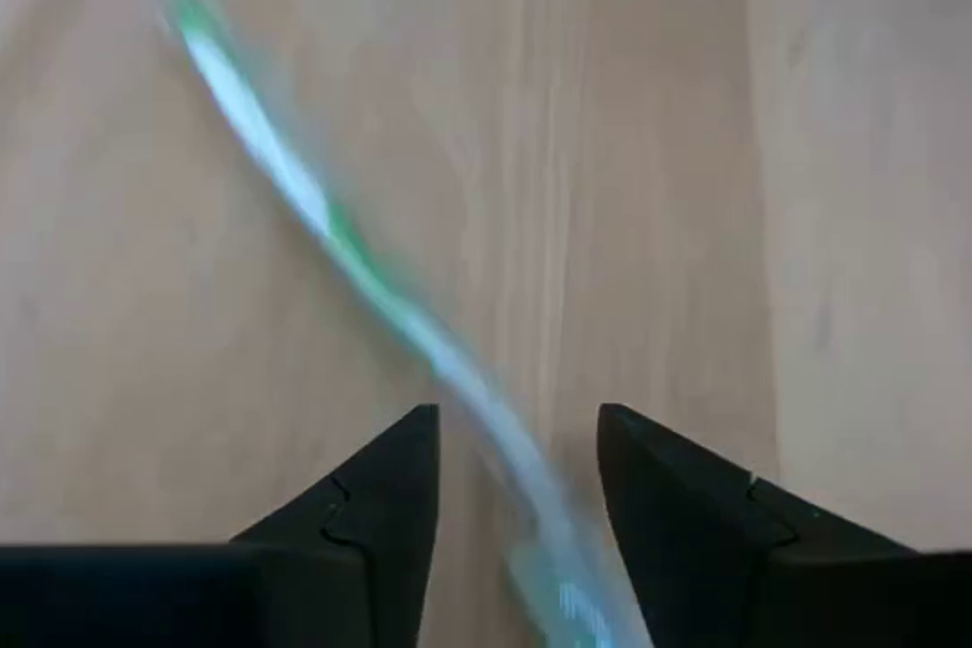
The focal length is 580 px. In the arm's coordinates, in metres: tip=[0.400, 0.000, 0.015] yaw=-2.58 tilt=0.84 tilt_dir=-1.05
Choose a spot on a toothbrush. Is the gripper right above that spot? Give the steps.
Toothbrush: at (580, 605)
Spot straight below the gripper: (509, 443)
Gap right in the picture ≈ 0.013 m
Gap up in the picture ≈ -0.030 m
Picture right, in the arm's axes = (cos(yaw), sin(yaw)) = (cos(-2.58), sin(-2.58)) = (-0.846, -0.533)
Picture up, in the arm's axes = (-sin(yaw), cos(yaw)) = (0.533, -0.846)
Move = gap right * picture right + gap up * picture up = 0.013 * (-0.846, -0.533) + (-0.030) * (0.533, -0.846) = (-0.027, 0.018) m
Goal = tip + move = (0.400, 0.000) + (-0.027, 0.018) = (0.373, 0.018) m
Length of the move = sqrt((-0.027)^2 + 0.018^2) = 0.032 m
Lined up (within 0.02 m)? 0.032 >= 0.02, so no
